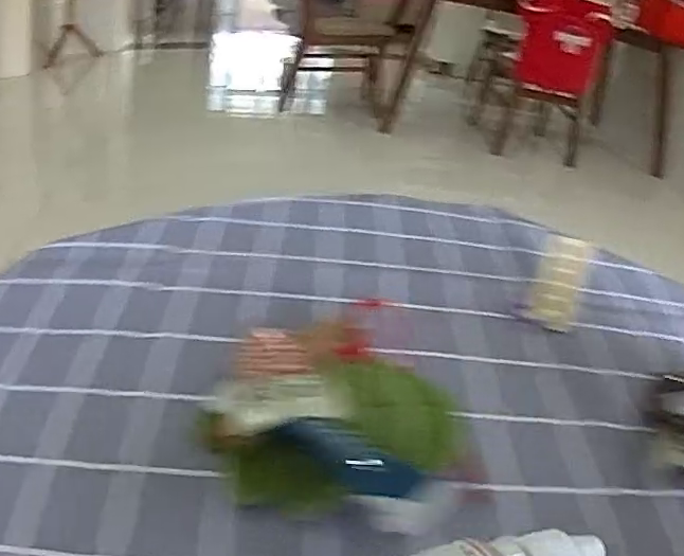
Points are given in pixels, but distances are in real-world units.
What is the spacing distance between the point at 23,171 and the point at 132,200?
0.590 meters

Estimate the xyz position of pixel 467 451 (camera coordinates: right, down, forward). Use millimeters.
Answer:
(46, 63, 230)

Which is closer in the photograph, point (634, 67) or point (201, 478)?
point (201, 478)

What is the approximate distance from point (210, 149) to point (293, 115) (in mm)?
583

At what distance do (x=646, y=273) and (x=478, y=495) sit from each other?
0.802 ft

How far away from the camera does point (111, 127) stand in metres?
2.678

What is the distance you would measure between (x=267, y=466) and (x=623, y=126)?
3.607m

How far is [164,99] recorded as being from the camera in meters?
3.077

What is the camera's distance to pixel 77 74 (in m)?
3.522

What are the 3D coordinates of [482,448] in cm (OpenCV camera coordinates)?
(5.2, 6.3, 23.2)

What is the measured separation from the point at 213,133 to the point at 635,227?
1.720 metres

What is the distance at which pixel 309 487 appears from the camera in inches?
7.53

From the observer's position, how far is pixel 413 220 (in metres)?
0.399

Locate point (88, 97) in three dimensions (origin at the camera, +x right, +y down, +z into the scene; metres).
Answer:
(-1.295, -0.971, 3.093)

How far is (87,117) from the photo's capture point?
2805mm

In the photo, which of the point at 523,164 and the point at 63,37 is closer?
the point at 523,164

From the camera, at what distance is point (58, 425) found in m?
0.218

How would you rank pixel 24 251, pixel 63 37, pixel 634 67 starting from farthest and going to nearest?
pixel 63 37, pixel 634 67, pixel 24 251

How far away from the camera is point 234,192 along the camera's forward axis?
84.65 inches

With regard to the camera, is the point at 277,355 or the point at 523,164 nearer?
the point at 277,355

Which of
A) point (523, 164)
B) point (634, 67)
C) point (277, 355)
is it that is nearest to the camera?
point (277, 355)

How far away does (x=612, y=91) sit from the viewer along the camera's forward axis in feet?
11.259

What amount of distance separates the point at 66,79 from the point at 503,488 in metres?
3.842
